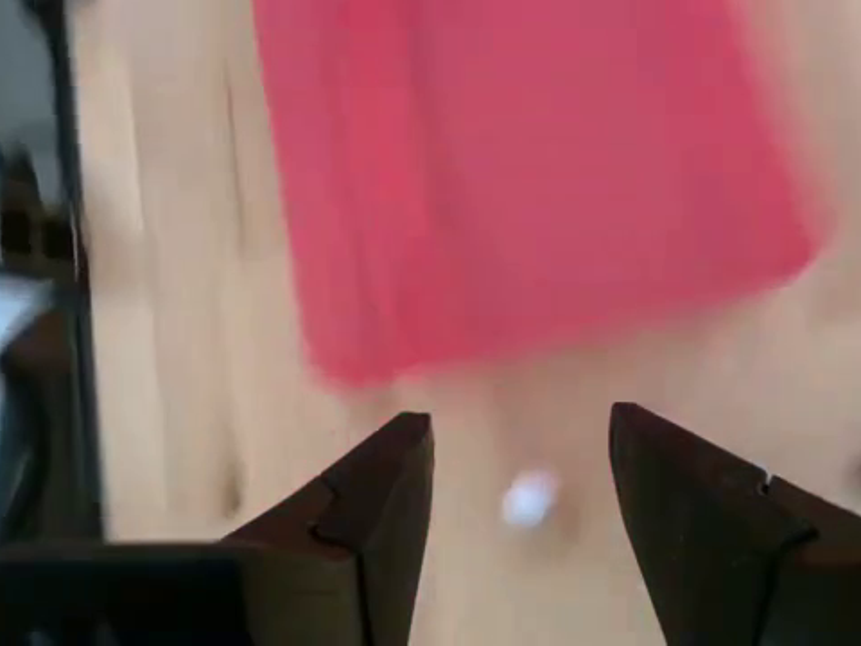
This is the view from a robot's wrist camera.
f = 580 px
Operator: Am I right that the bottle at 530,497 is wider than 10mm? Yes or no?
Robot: yes
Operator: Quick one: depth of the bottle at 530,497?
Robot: The bottle at 530,497 sits about 25.4cm away.
